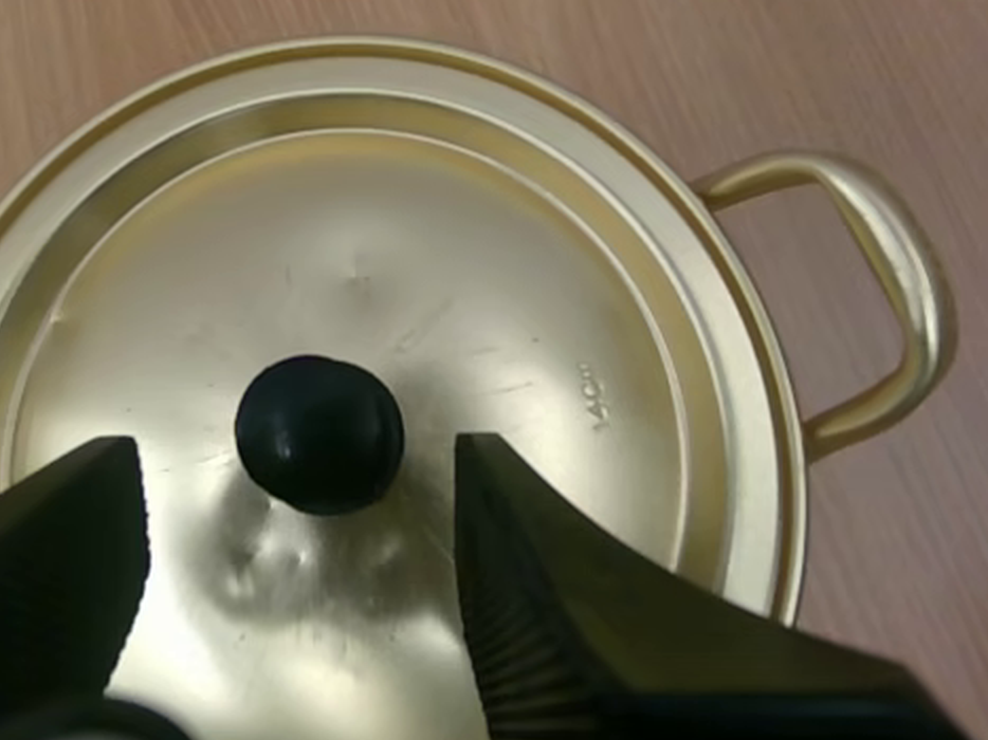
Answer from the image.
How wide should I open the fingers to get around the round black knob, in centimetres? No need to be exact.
~3 cm

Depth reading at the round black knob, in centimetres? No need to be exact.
~13 cm

